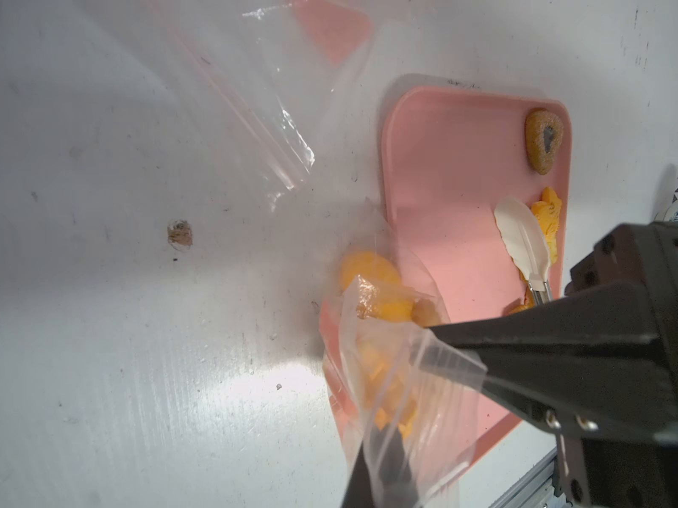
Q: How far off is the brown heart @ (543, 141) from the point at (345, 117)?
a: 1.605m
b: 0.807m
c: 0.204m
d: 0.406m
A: c
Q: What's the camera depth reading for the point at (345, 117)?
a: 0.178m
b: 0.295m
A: a
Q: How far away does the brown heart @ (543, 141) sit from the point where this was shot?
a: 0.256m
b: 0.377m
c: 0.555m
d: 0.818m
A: a
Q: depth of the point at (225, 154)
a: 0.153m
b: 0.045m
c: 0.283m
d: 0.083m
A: a
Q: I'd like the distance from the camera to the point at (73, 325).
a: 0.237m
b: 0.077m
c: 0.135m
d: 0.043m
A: c
